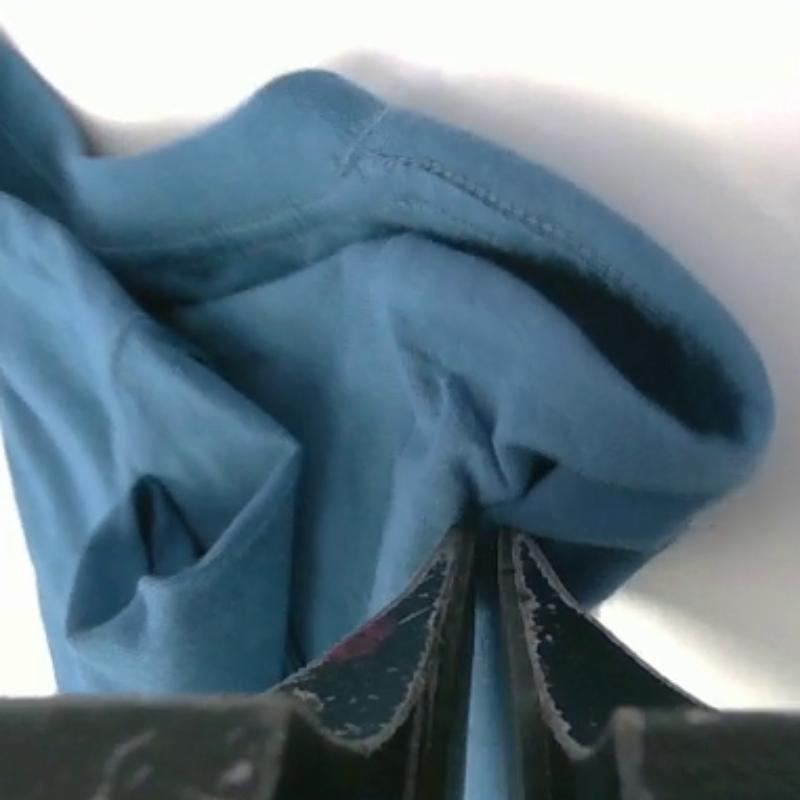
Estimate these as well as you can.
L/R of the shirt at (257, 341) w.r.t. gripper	left
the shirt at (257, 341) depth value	18.1 centimetres
